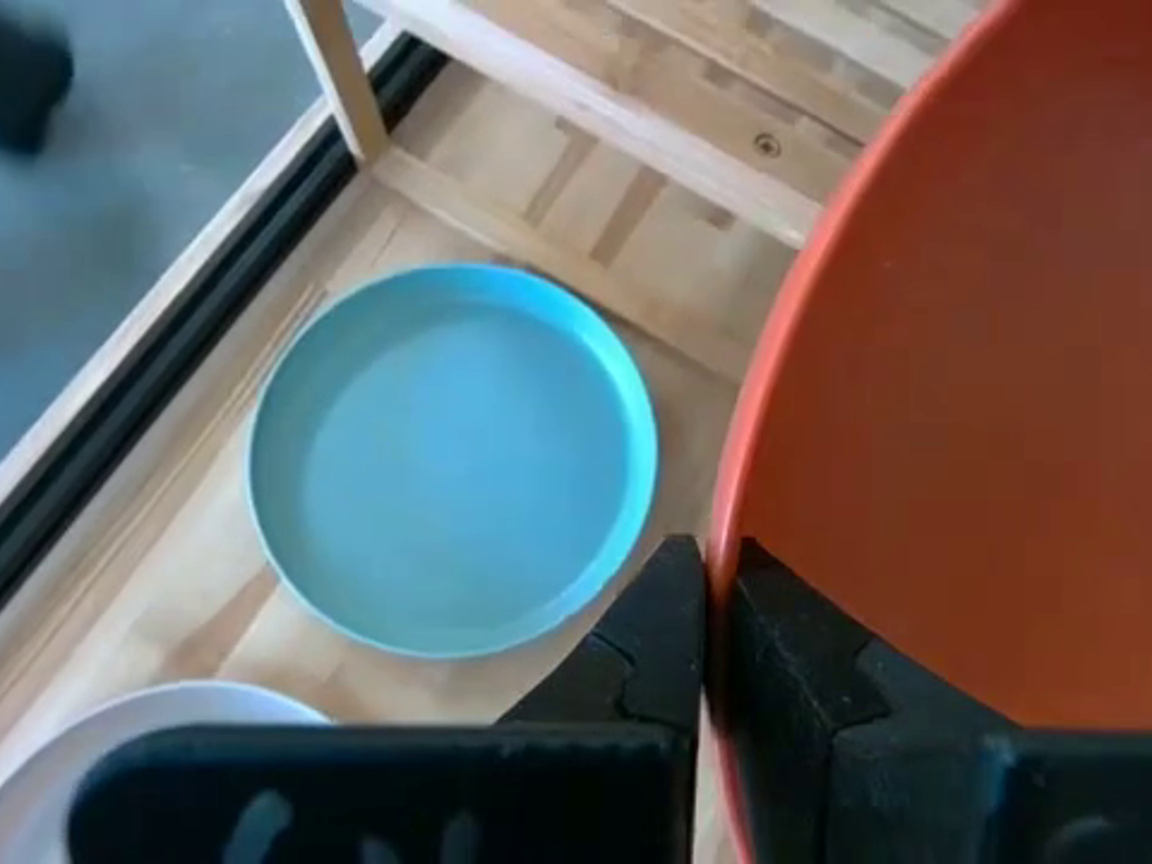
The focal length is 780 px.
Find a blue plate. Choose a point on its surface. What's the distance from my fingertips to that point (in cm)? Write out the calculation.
Where the fingertips would meet: at (718, 575), depth ≈ 11.0 cm
Blue plate: at (452, 459), depth ≈ 37.6 cm
Ahead = object depth - fingertip depth = 37.6 - 11.0 = 26.6 cm
Right of the fingertips ≈ -10.4 cm
Down from the fingertips ≈ -0.9 cm
Total distance = √(ahead² + right² + down²) = √(26.6² + (-10.4)² + (-0.9)²) = 28.6 cm
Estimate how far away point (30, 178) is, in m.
1.301
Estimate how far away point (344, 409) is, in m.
0.377
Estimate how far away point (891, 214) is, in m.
0.110
